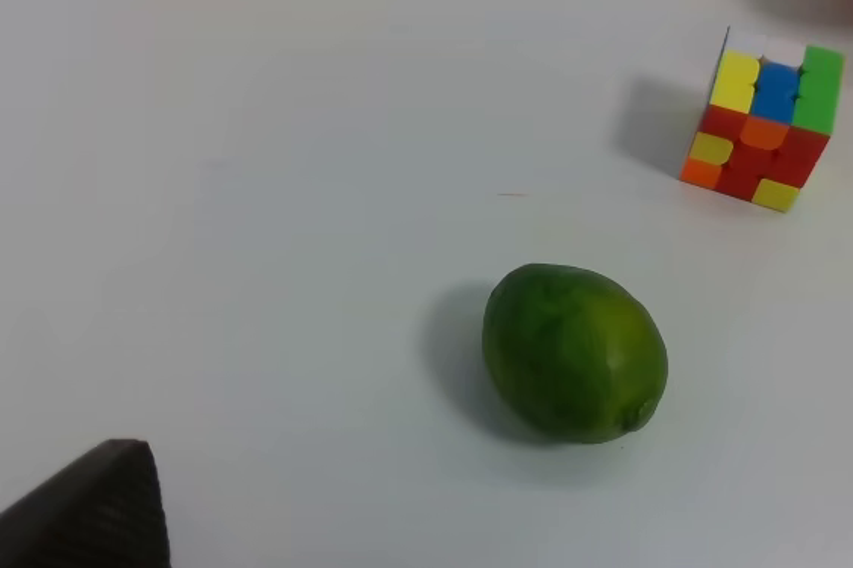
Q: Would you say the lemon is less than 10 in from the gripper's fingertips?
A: Yep
